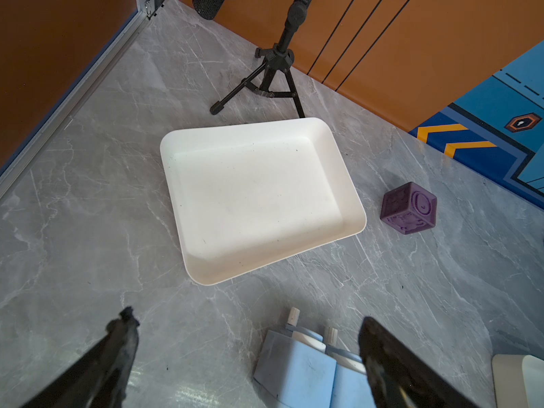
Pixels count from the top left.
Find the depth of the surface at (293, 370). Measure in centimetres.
21.9 centimetres, roughly.
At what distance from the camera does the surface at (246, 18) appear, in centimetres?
I'd estimate 43.1 centimetres.
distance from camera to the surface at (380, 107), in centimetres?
Roughly 54.1 centimetres from the viewpoint.
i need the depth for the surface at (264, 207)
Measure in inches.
The camera is 13.6 inches from the surface at (264, 207).
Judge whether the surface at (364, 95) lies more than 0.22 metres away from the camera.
yes
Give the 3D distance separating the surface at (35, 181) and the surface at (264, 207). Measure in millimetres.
Approximately 286 millimetres.
